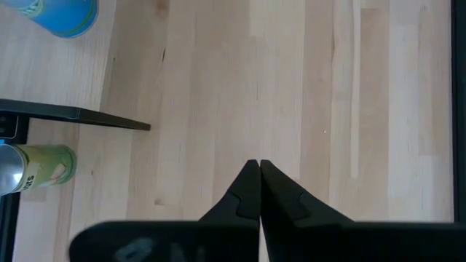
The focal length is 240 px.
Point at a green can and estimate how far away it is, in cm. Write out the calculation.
Location: (36, 166)
Edges: (38, 145), (38, 186)
Size in pixels = 186 - 145 = 41 px
Actual size ≈ 5.8 cm
Distance from the camera = focal length × actual size / size in pixels = 240 × 5.8 / 41 = 34.0 cm
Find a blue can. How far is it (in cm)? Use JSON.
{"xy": [67, 17], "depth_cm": 23.2}
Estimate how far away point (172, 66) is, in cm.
40.2
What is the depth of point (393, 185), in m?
0.373
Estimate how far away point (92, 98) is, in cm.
25.1
